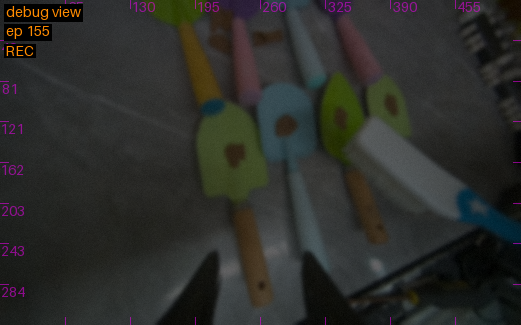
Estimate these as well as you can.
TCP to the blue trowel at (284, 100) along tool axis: 164 mm
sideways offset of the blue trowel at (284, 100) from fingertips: Right: 30 mm
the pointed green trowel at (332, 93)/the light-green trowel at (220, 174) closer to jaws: The light-green trowel
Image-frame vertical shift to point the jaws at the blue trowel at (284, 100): Up
